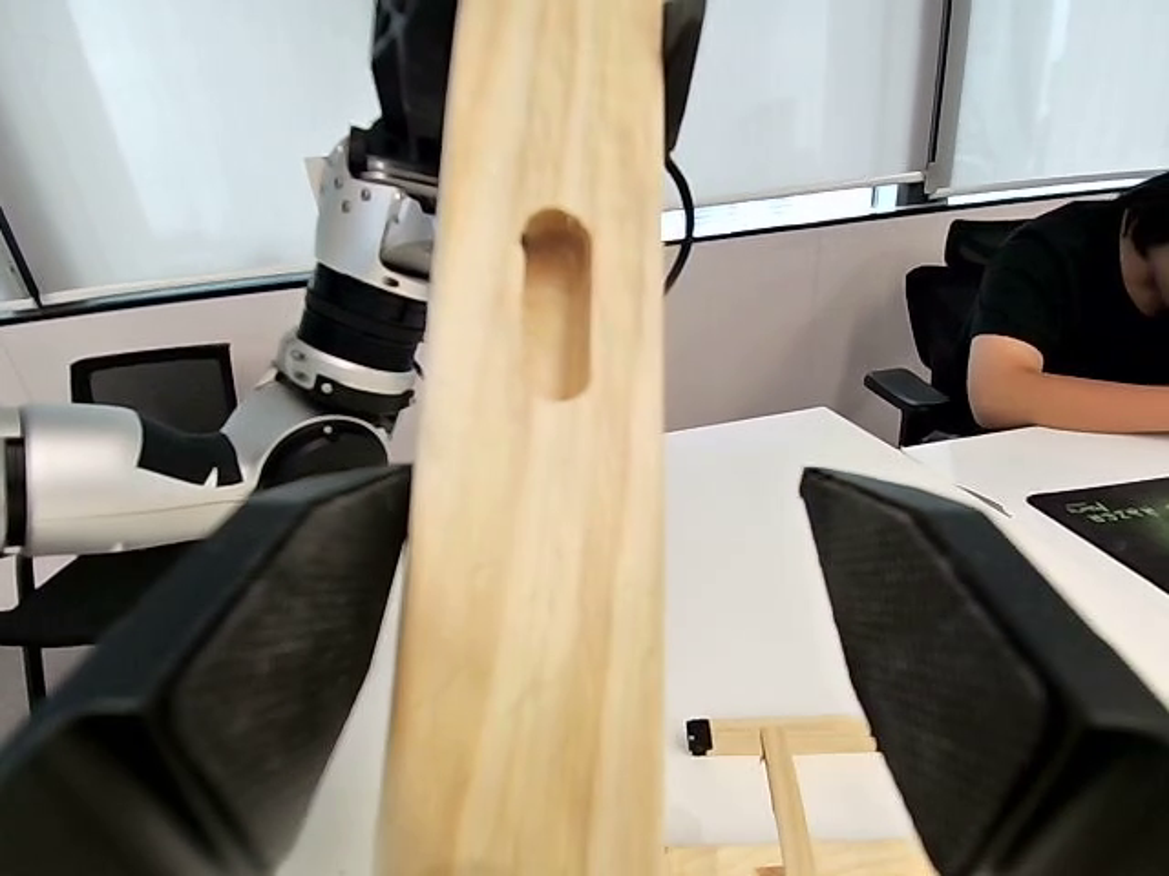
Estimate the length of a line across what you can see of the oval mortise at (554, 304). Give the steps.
Actual span ≈ 1.2 cm
Edge pixels: (523, 304), (590, 304)
Span in the image = 590 - 523 = 67 px
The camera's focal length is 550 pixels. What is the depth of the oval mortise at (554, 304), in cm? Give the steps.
Distance = focal length · actual span / span in the image = 550 · 1.2 / 67 = 9.9 cm
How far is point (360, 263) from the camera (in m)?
0.278
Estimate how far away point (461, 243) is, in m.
0.091
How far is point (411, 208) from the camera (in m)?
0.265
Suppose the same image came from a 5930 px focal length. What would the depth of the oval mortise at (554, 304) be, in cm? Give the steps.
Distance = focal length · actual span / span in the image = 5930 · 1.2 / 67 = 106.2 cm
